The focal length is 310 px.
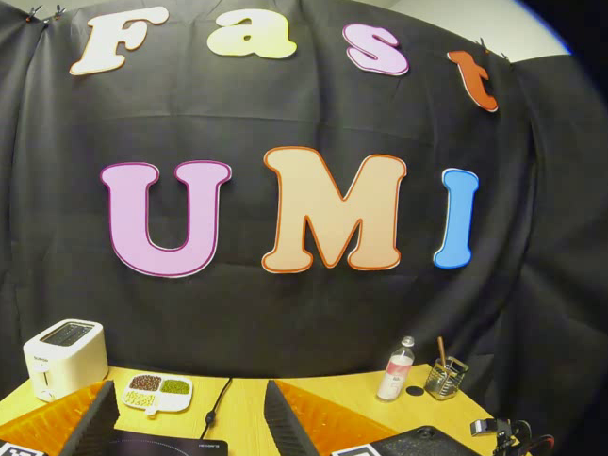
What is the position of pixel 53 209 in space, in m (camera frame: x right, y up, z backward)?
(-0.601, 0.068, -0.549)

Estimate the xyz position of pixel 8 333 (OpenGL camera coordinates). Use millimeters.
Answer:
(-733, -315, -446)

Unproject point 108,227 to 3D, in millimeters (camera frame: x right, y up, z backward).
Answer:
(-451, 8, -597)

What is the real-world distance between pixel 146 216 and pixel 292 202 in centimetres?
33.2

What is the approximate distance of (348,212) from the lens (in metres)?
0.70

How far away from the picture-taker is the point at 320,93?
2.216ft

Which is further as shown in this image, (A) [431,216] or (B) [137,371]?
(A) [431,216]

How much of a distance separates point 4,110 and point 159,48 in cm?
48.2

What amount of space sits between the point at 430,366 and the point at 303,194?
761mm

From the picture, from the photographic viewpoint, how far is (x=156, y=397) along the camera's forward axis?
50.6 cm

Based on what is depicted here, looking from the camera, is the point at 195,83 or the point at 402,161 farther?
the point at 402,161

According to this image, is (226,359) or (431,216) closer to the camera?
(226,359)

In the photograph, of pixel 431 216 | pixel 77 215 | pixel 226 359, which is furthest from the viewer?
pixel 431 216

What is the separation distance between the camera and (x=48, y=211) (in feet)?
1.79

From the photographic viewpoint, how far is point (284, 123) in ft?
2.16

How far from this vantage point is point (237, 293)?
66.5 cm

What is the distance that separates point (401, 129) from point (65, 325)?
101.2 cm

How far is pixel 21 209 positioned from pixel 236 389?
30.61 inches

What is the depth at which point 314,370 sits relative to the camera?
74.4 centimetres

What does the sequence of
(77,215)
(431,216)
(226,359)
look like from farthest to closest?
(431,216) > (226,359) > (77,215)

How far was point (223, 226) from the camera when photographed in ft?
2.11

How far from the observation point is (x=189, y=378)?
0.64m

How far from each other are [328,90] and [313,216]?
0.35 meters
